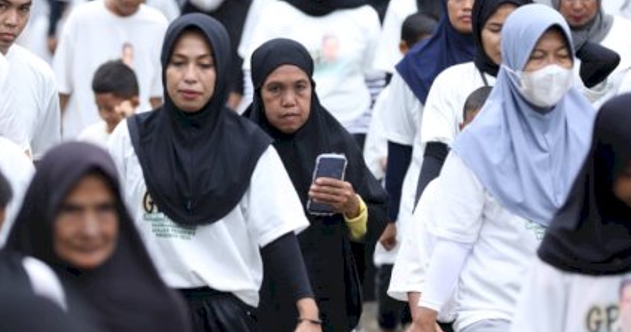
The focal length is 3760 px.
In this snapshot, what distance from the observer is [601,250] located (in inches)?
397

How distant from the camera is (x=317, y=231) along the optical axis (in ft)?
46.1

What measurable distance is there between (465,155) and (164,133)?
3.53 feet

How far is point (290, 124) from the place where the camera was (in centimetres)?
1404

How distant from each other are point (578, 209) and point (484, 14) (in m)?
4.72

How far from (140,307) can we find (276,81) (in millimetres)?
4535

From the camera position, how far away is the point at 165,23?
66.6 ft

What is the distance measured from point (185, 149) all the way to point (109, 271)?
10.0 ft

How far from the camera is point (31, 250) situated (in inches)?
385

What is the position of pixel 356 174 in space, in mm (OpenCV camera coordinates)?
(155, 34, 14267)

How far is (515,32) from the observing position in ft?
41.8

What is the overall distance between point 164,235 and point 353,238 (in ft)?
6.28

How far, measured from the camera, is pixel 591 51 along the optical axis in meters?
15.3

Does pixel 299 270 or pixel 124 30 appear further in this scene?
pixel 124 30

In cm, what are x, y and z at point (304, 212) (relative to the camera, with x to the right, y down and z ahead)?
(-4, 17, 1363)

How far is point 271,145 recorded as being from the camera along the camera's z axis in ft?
42.0

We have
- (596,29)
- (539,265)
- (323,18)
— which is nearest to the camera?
(539,265)

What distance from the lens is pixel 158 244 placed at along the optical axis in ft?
40.7

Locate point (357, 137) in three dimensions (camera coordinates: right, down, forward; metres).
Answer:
(0.23, -0.15, 20.33)

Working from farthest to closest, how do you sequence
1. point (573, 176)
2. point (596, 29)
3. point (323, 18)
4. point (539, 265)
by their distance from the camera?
point (323, 18) > point (596, 29) > point (573, 176) > point (539, 265)

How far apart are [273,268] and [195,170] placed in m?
0.43

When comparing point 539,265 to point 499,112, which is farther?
point 499,112

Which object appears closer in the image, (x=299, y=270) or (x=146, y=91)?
(x=299, y=270)
